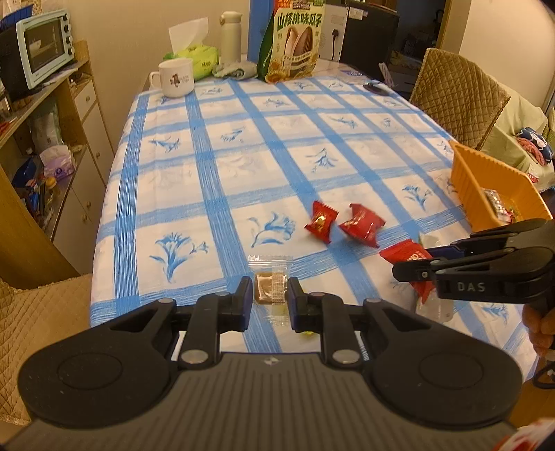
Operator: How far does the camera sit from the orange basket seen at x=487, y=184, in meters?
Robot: Its depth is about 0.401 m.
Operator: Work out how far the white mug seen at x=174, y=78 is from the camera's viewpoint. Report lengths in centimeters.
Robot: Somewhere near 50.0 cm.
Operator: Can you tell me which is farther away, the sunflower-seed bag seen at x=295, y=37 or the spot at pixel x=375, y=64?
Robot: The spot at pixel x=375, y=64 lies farther out.
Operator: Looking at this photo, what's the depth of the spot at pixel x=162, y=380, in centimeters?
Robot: 4.8 cm.
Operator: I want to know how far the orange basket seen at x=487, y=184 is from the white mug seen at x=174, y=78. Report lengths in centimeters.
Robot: Roughly 72.5 cm.
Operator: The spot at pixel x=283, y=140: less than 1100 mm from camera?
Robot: yep
